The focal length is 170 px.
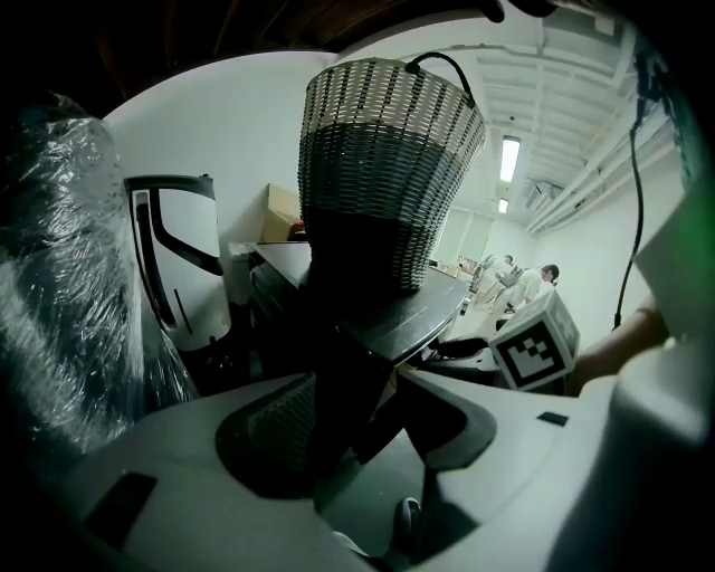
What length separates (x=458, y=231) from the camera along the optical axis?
460.9 centimetres

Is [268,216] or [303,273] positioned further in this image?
[268,216]

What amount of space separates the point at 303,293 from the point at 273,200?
4.028 feet

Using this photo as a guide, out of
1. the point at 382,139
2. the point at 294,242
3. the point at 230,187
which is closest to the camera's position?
the point at 382,139

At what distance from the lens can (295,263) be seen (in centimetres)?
38.5

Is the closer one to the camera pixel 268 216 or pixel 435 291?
pixel 435 291

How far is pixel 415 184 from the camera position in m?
0.249

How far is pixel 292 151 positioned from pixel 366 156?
4.603 feet

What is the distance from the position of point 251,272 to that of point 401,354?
48.7cm

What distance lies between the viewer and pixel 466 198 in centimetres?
374.6

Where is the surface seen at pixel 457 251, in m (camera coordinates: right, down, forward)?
(3.156, -1.130, 4.737)

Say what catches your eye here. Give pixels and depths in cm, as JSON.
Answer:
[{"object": "basket", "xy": [384, 168], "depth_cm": 23.3}]

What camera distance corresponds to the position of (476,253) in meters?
4.381

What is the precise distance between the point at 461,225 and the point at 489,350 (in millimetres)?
5677

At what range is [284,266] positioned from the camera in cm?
35.1

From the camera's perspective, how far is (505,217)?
11.850 feet

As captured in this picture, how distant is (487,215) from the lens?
3.986 meters

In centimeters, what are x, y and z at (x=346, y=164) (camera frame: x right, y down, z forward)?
(-1.5, -20.3, 24.0)
